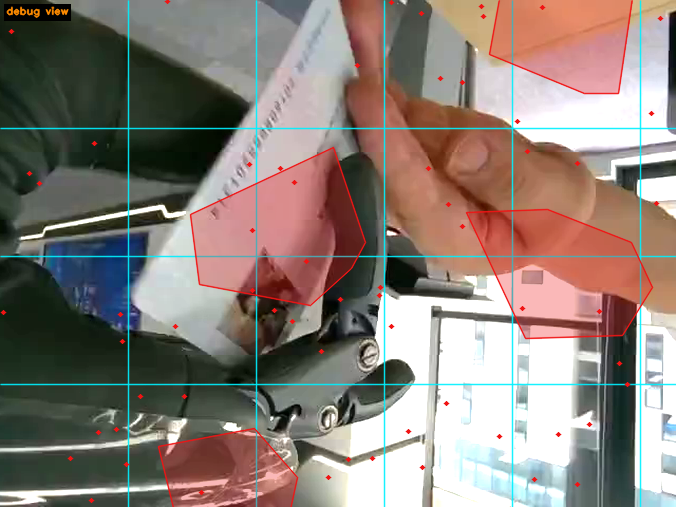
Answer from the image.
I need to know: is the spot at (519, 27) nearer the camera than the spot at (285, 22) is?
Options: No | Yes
Yes
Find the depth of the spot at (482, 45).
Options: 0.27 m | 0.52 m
0.52 m
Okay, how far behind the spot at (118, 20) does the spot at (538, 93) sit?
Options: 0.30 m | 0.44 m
0.44 m
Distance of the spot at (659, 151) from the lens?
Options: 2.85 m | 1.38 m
2.85 m
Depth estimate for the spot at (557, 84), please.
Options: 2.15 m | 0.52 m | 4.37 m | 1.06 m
2.15 m
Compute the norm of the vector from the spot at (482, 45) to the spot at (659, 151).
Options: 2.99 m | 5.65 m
2.99 m
